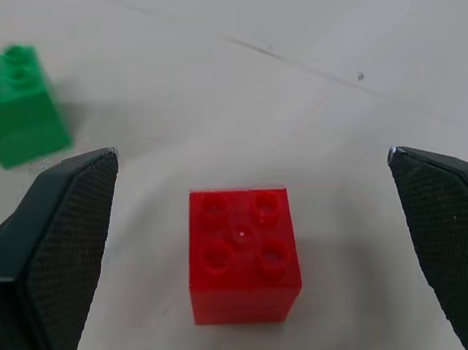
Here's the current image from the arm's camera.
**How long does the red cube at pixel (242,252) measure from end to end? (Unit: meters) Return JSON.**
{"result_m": 0.044}

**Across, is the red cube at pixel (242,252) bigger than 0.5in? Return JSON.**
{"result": true}

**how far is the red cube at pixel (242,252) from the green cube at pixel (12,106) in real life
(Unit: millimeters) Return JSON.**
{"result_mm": 106}

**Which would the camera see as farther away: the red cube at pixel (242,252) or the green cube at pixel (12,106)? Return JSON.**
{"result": "green cube"}

